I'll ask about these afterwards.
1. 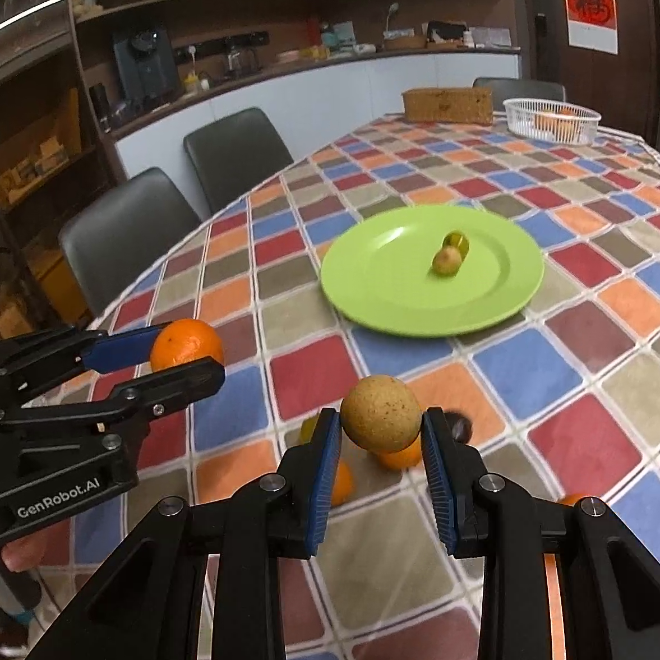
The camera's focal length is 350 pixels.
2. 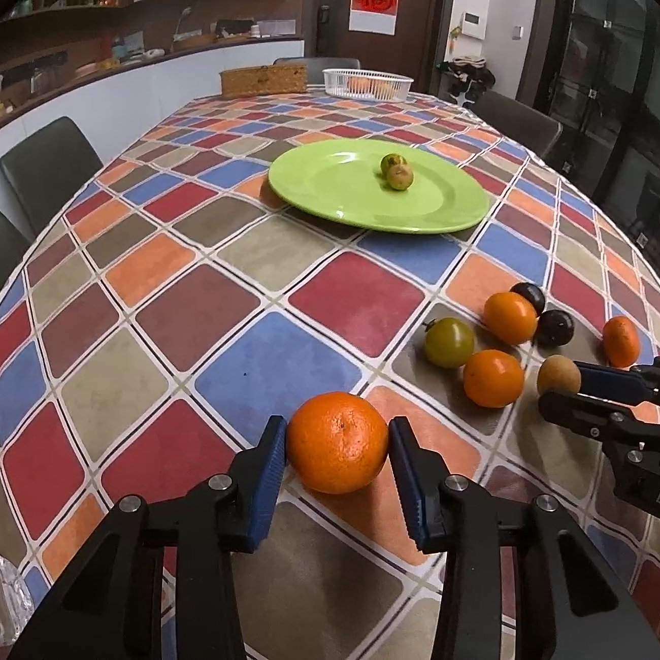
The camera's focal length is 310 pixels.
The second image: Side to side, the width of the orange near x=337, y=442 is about 3.6 cm.
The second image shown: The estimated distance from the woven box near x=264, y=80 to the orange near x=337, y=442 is 97.6 cm.
